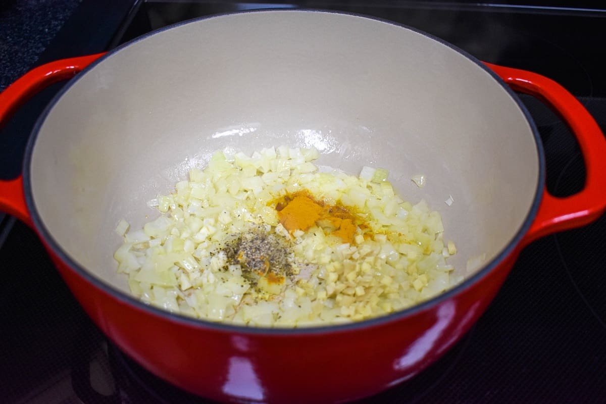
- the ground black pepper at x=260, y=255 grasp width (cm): 4.2
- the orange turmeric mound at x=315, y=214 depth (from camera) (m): 0.487
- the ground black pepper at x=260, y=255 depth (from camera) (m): 0.466
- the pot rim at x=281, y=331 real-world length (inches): 8.7
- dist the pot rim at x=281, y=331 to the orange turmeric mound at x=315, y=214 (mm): 168
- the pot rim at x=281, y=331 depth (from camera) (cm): 32.7
